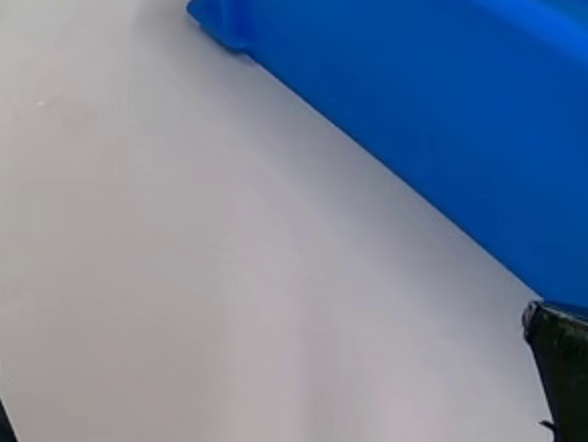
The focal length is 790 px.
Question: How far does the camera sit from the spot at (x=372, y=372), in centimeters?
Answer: From where the picture was taken, the spot at (x=372, y=372) is about 22.1 centimetres away.

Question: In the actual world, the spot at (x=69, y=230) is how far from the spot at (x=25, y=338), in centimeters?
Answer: In the real scene, the spot at (x=69, y=230) and the spot at (x=25, y=338) are separated by 4.9 centimetres, point to point.

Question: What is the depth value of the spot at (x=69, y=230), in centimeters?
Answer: Measured from the camera, the spot at (x=69, y=230) is 27.1 centimetres away.

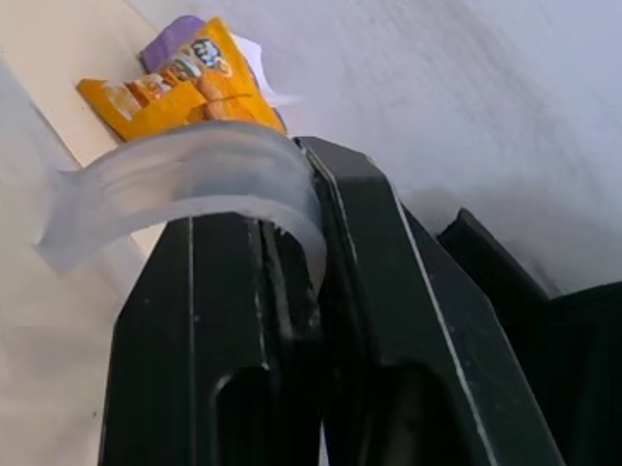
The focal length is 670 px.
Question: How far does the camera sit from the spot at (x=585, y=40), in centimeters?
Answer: From where the picture was taken, the spot at (x=585, y=40) is about 68.2 centimetres away.

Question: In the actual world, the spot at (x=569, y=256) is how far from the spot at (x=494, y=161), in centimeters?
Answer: In the real scene, the spot at (x=569, y=256) and the spot at (x=494, y=161) are separated by 16.4 centimetres, point to point.

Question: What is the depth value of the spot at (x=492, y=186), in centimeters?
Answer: Measured from the camera, the spot at (x=492, y=186) is 76.9 centimetres away.

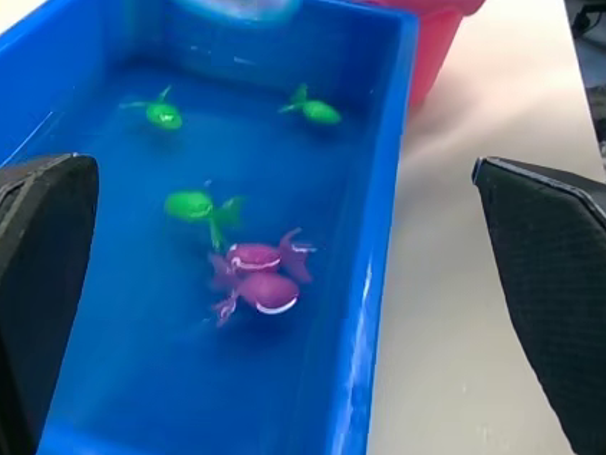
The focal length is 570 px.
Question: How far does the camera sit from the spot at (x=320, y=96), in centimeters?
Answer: From where the picture was taken, the spot at (x=320, y=96) is about 35.1 centimetres away.

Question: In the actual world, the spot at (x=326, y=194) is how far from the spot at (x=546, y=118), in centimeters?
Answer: In the real scene, the spot at (x=326, y=194) and the spot at (x=546, y=118) are separated by 21.7 centimetres, point to point.

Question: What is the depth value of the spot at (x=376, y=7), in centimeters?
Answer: Measured from the camera, the spot at (x=376, y=7) is 31.8 centimetres away.

